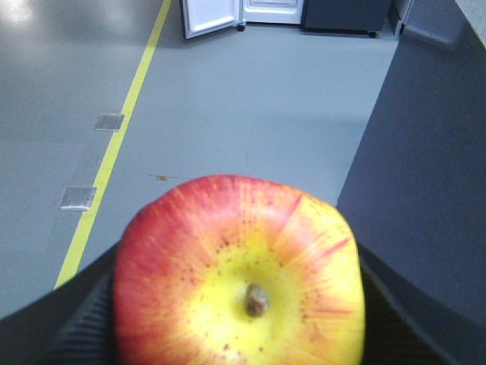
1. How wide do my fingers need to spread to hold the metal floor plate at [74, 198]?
I'd put it at 11.6 cm.
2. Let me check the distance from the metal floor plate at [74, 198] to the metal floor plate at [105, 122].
About 44.6 cm apart.
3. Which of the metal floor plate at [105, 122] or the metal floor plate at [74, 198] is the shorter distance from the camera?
Looks like the metal floor plate at [74, 198].
